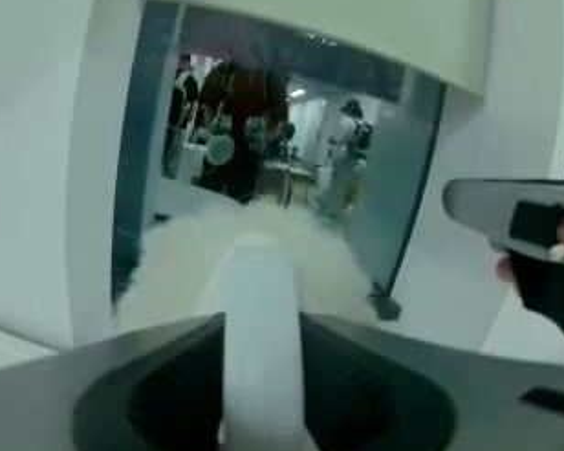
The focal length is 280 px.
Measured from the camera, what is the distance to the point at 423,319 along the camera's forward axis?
75.8cm

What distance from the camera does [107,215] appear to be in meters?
0.467

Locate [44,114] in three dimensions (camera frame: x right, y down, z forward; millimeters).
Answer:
(-284, -123, 245)

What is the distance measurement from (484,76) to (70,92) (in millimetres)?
833

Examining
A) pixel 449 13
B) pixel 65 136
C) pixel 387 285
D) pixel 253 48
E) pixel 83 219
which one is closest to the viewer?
pixel 65 136

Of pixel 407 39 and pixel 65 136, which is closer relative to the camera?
pixel 65 136

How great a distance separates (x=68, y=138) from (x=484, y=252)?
826 mm

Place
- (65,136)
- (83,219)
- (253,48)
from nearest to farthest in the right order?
(65,136) < (83,219) < (253,48)

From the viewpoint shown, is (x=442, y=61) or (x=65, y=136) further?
(x=442, y=61)

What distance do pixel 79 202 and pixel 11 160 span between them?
0.357 ft

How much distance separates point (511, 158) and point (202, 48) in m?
0.792

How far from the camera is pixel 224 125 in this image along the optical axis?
27.77 inches

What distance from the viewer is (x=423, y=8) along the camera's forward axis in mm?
446

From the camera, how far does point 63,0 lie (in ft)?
0.652

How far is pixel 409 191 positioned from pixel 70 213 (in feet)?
2.864

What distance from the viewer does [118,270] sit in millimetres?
704

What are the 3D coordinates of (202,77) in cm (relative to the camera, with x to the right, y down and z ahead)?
(-20.8, -38.4, 63.7)

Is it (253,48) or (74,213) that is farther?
(253,48)

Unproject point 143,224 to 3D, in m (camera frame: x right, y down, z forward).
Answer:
(-0.407, 0.006, 0.763)

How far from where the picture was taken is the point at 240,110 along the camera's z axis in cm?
70.0

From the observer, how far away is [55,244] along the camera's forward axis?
1.002ft

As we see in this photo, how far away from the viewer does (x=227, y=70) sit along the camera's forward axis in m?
0.645

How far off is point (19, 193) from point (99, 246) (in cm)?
19.8
